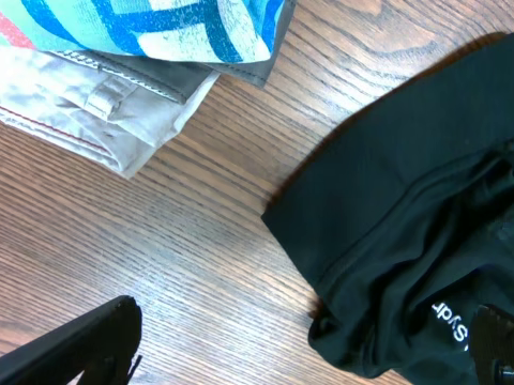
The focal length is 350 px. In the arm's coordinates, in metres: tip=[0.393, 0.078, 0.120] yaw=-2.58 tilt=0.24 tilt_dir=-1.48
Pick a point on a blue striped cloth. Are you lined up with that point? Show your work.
Blue striped cloth: at (212, 31)
Where the gripper would land: (284, 202)
Gap right in the image ≈ -0.027 m
Gap up in the image ≈ 0.079 m
Image right, in the arm's axes = (cos(yaw), sin(yaw)) = (cos(-2.58), sin(-2.58)) = (-0.846, -0.533)
Image up, in the arm's axes = (-sin(yaw), cos(yaw)) = (0.533, -0.846)
Move = gap right × image right + gap up × image up = -0.027 × (-0.846, -0.533) + 0.079 × (0.533, -0.846) = (0.065, -0.052) m
New position = tip + move = (0.393, 0.078) + (0.065, -0.052) = (0.458, 0.026) m
Length of the move = √(0.065² + (-0.052)²) = 0.083 m
Lined up (within 0.02 m)? 0.083 ≥ 0.02, so no
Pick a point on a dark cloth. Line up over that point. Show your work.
Dark cloth: at (450, 213)
Where the gripper would land: (284, 202)
Gap right in the image ≈ 0.101 m
Gap up in the image ≈ -0.007 m
Image right, in the arm's axes = (cos(yaw), sin(yaw)) = (cos(-2.58), sin(-2.58)) = (-0.846, -0.533)
Image up, in the arm's axes = (-sin(yaw), cos(yaw)) = (0.533, -0.846)
Move = gap right × image right + gap up × image up = 0.101 × (-0.846, -0.533) + (-0.007) × (0.533, -0.846) = (-0.089, -0.048) m
New position = tip + move = (0.393, 0.078) + (-0.089, -0.048) = (0.304, 0.030) m
Length of the move = √((-0.089)² + (-0.048)²) = 0.101 m
Already lined up (within 0.02 m)? 0.101 ≥ 0.02, so no
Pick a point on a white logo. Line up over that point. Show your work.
White logo: at (446, 314)
Where the gripper would land: (284, 202)
Gap right in the image ≈ 0.093 m
Gap up in the image ≈ -0.062 m
Image right, in the arm's axes = (cos(yaw), sin(yaw)) = (cos(-2.58), sin(-2.58)) = (-0.846, -0.533)
Image up, in the arm's axes = (-sin(yaw), cos(yaw)) = (0.533, -0.846)
Move = gap right × image right + gap up × image up = 0.093 × (-0.846, -0.533) + (-0.062) × (0.533, -0.846) = (-0.112, 0.003) m
New position = tip + move = (0.393, 0.078) + (-0.112, 0.003) = (0.281, 0.081) m
Length of the move = √((-0.112)² + 0.003²) = 0.112 m
Already lined up (within 0.02 m)? 0.112 ≥ 0.02, so no
